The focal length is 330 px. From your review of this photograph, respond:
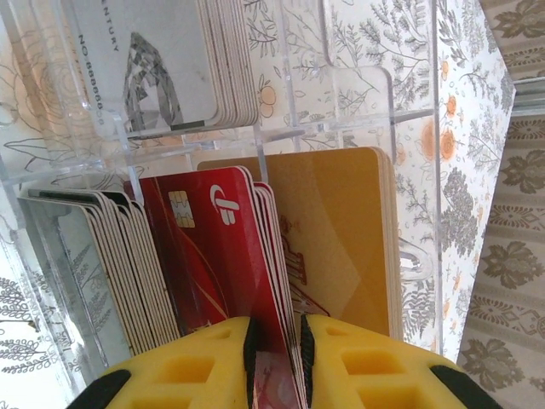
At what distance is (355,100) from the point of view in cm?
22.6

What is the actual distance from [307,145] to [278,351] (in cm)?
13.7

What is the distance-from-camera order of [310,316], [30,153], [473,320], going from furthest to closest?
1. [473,320]
2. [30,153]
3. [310,316]

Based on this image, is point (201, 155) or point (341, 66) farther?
point (341, 66)

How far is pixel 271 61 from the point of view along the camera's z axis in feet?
0.57

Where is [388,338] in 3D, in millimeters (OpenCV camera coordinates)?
(25, 30, 74)

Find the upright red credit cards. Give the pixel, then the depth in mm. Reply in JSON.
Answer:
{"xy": [204, 247], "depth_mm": 90}

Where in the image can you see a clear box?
(413, 170)

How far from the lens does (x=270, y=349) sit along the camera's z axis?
0.09 m

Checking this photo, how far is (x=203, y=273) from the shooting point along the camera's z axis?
3.72 inches

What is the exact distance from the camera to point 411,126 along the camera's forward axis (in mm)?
280

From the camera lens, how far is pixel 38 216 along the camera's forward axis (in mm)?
115

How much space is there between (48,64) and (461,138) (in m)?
0.36

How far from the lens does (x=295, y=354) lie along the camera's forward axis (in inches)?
3.47

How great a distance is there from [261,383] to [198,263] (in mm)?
39

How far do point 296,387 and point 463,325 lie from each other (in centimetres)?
42.1

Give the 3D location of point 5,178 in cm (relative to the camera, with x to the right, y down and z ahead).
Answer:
(-8.9, -0.8, 10.8)

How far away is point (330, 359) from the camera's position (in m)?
0.07

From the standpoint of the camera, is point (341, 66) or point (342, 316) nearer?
point (342, 316)
